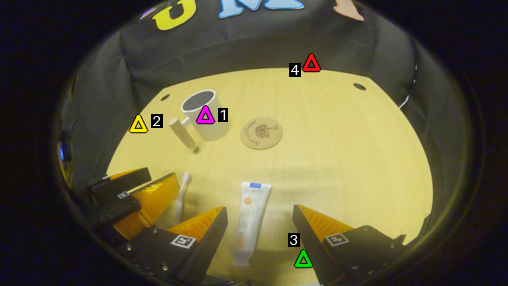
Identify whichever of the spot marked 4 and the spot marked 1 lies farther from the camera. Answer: Probably the spot marked 4.
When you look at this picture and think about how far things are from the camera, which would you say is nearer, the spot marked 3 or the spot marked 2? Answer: Going with the spot marked 3.
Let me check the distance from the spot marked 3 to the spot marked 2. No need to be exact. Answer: roughly 782 mm
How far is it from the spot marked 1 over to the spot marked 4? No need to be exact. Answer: The distance is about 534 mm.
